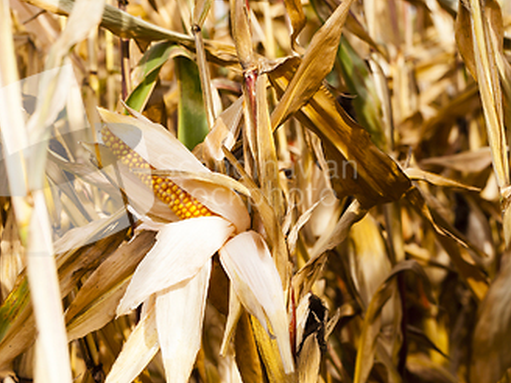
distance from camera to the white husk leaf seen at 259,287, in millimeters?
679

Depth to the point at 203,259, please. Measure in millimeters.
692

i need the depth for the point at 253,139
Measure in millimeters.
731

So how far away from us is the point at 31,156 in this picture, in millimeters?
528

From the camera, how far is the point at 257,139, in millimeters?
723

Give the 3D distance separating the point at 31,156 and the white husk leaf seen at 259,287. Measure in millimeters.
284

